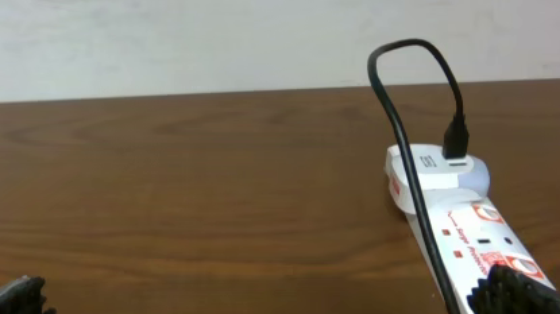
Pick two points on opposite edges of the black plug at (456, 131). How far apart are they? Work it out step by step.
Physical size ≈ 3.3 cm
Edges: (454, 157), (458, 115)
Apparent size = √((458 − 454)² + (157 − 115)²) = 42 px
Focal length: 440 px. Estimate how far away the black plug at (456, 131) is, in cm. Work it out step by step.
Distance = focal length × physical size / apparent size = 440 × 3.3 / 42 = 34.6 cm
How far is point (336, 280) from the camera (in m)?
0.312
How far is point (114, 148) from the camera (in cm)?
50.5
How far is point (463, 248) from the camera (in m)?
0.298
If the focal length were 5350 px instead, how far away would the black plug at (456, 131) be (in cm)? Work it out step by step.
Distance = focal length × physical size / apparent size = 5350 × 3.3 / 42 = 420.4 cm
